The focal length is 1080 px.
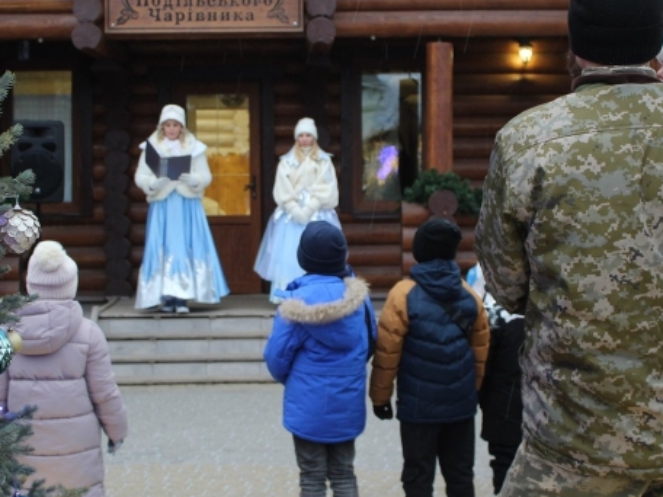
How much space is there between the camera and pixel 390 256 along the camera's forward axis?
13.0 meters

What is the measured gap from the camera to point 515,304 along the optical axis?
2.74 metres

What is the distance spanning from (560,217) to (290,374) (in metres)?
2.74

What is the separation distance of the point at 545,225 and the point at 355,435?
2.72 metres

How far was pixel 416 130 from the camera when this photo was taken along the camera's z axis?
1312 cm

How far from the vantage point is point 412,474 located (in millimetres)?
5023

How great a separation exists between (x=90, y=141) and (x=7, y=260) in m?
1.97

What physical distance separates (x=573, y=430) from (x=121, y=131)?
36.1ft

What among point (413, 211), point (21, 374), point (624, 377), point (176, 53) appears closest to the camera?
point (624, 377)

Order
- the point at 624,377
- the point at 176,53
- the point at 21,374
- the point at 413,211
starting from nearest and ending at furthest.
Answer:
the point at 624,377
the point at 21,374
the point at 413,211
the point at 176,53

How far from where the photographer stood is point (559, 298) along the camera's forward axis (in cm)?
251

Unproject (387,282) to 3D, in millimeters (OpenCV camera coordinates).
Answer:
(673, 409, 12986)

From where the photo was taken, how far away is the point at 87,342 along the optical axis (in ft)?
15.7

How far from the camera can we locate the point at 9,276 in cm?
1145

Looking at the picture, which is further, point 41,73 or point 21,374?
point 41,73

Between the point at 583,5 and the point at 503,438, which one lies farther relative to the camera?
the point at 503,438

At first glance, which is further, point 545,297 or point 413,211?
point 413,211

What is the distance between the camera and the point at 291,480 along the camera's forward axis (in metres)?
6.72

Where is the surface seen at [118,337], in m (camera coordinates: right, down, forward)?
(-2.09, 0.87, 10.59)

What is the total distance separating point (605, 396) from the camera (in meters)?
2.45

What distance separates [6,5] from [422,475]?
7751mm

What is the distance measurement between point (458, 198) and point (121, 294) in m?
4.43

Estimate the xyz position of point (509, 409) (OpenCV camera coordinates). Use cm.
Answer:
(83, 75, 504)
